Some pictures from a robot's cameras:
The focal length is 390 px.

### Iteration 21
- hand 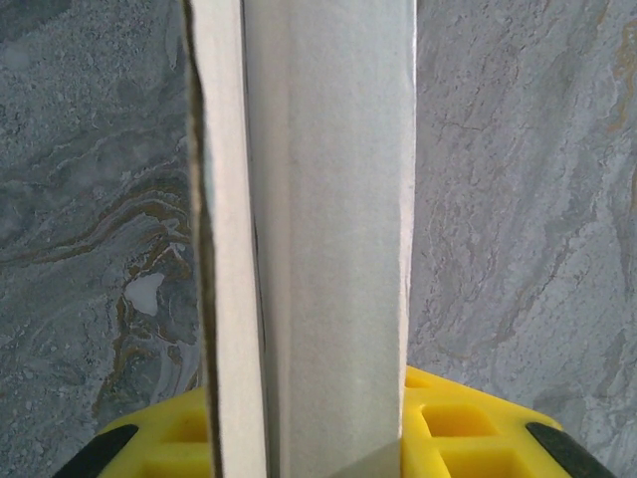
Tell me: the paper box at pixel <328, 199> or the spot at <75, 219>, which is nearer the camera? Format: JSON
{"result": "paper box at pixel <328, 199>"}

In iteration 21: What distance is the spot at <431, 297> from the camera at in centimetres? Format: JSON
{"result_cm": 19.5}


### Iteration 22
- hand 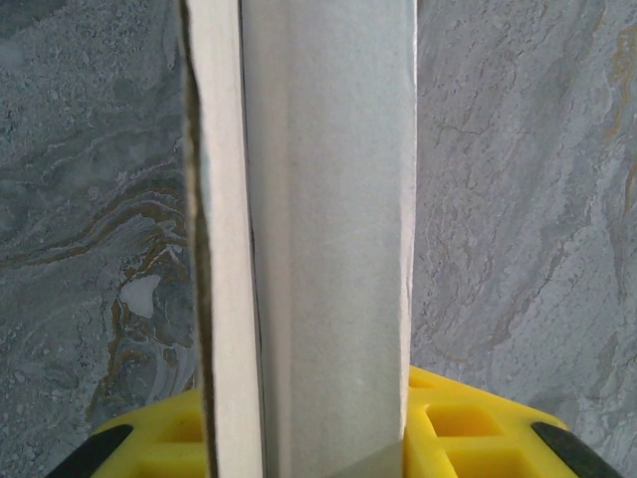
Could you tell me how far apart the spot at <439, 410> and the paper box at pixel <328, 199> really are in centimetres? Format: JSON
{"result_cm": 4.4}


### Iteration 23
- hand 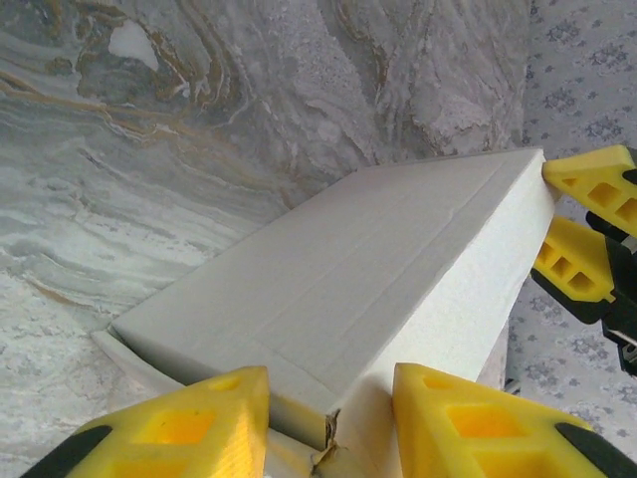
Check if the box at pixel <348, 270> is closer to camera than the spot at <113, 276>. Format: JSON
{"result": true}

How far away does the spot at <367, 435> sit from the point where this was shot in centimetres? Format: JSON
{"result_cm": 9.0}

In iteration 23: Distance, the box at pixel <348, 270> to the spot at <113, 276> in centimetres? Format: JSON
{"result_cm": 10.6}

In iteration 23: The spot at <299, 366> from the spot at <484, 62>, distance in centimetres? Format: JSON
{"result_cm": 49.3}


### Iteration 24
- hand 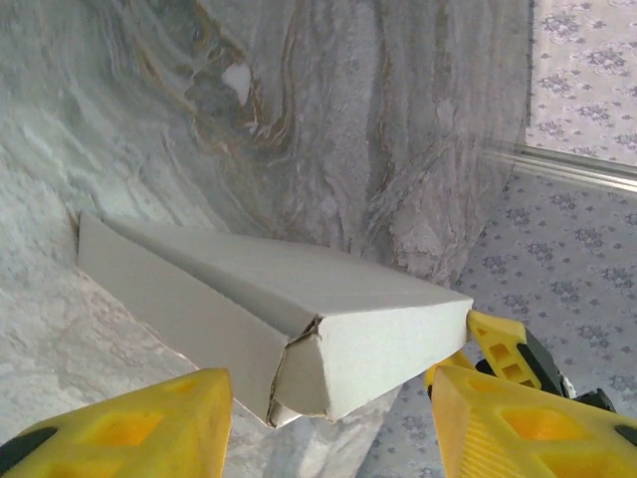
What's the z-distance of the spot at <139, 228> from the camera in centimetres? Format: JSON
{"result_cm": 17.3}

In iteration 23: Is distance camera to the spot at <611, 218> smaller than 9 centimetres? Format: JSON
{"result": false}


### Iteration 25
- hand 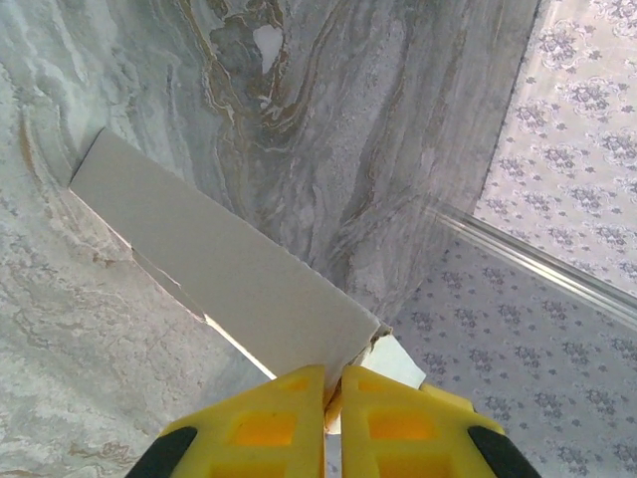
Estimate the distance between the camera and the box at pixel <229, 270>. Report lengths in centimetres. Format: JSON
{"result_cm": 10.4}

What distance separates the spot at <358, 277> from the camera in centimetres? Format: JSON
{"result_cm": 45.5}

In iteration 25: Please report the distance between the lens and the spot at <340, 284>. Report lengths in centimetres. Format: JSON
{"result_cm": 42.0}


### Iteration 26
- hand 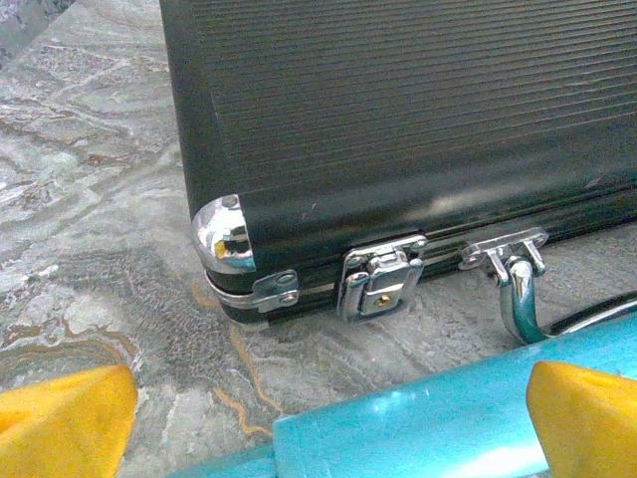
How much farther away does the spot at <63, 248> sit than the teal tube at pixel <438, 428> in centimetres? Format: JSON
{"result_cm": 6.6}

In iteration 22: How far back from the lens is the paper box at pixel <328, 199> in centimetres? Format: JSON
{"result_cm": 5.4}

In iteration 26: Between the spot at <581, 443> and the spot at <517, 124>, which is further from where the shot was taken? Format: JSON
{"result": "spot at <517, 124>"}

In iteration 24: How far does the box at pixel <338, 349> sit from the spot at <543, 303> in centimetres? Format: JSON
{"result_cm": 72.6}

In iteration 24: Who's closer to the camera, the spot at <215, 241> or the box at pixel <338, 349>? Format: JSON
{"result": "box at pixel <338, 349>"}

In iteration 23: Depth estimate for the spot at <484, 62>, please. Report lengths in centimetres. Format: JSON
{"result_cm": 47.4}

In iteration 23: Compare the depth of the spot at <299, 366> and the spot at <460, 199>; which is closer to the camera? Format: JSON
{"result": "spot at <299, 366>"}

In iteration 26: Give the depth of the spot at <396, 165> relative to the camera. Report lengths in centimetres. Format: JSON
{"result_cm": 11.1}

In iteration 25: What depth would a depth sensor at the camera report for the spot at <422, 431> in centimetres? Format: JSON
{"result_cm": 6.6}

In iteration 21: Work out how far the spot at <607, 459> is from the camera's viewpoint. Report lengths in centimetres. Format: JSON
{"result_cm": 20.2}

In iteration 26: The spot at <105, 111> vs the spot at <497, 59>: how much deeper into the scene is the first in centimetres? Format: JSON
{"result_cm": 8.1}

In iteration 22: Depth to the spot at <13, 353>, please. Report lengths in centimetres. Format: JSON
{"result_cm": 18.9}

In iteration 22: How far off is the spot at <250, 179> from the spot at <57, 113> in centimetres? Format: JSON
{"result_cm": 18.1}

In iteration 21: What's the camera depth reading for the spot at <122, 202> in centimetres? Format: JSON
{"result_cm": 18.9}

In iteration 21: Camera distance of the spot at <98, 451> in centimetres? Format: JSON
{"result_cm": 5.7}

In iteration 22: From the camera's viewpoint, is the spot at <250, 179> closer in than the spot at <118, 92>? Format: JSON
{"result": true}

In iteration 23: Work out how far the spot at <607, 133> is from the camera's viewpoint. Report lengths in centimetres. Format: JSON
{"result_cm": 60.5}

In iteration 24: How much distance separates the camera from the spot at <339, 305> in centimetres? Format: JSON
{"result_cm": 12.5}

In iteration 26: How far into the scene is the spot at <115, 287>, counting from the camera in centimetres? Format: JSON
{"result_cm": 15.9}

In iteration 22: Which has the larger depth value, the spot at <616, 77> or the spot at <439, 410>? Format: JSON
{"result": "spot at <616, 77>"}

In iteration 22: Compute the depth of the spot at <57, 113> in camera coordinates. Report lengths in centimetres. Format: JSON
{"result_cm": 18.3}

